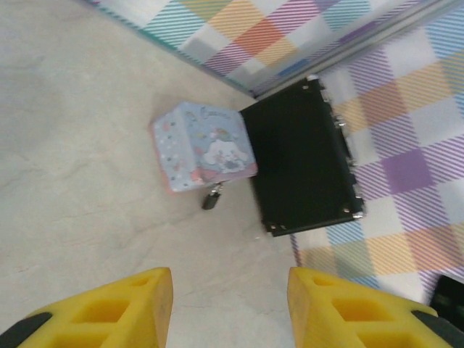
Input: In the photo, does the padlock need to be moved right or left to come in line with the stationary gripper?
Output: Right.
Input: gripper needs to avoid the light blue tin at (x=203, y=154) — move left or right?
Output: Right.
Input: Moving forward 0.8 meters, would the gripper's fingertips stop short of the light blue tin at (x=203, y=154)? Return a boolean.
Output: False
